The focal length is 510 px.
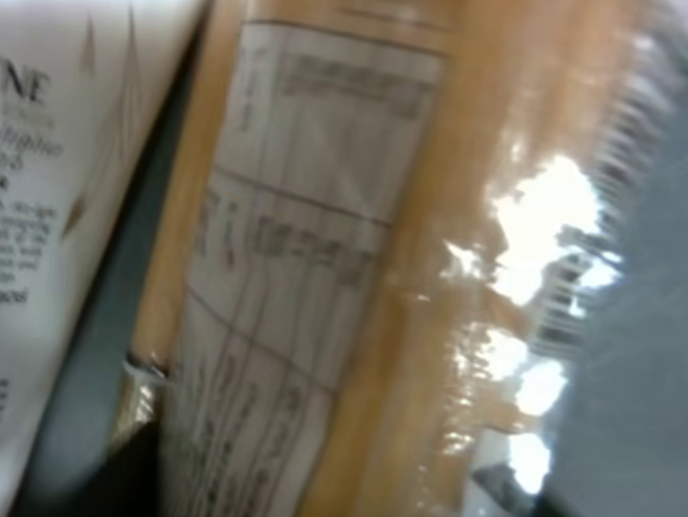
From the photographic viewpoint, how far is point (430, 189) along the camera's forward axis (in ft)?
0.220

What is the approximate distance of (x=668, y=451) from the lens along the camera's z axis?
0.339ft

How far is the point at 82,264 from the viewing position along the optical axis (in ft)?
0.289

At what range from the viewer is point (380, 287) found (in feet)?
0.215

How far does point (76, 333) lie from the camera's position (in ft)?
0.332

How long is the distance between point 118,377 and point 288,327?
2.25 inches

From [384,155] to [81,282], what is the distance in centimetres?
6.1

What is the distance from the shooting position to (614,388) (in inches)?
4.05

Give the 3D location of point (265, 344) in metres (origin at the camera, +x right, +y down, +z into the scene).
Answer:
(-0.011, 0.011, 0.067)

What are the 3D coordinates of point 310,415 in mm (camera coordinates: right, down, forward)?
(-4, 20, 65)

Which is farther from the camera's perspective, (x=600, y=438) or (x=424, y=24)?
(x=600, y=438)

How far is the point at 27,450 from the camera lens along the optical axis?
0.302 ft

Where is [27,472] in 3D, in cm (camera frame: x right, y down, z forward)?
(-7.0, 4.7, 10.4)

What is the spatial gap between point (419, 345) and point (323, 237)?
0.019 meters

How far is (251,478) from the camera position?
0.066 m

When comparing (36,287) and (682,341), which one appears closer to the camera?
(36,287)

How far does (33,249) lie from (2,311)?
11 millimetres

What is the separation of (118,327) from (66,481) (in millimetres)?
39

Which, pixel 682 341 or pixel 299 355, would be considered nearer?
pixel 299 355

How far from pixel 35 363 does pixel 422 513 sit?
0.226 feet

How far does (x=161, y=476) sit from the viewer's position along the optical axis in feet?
0.235
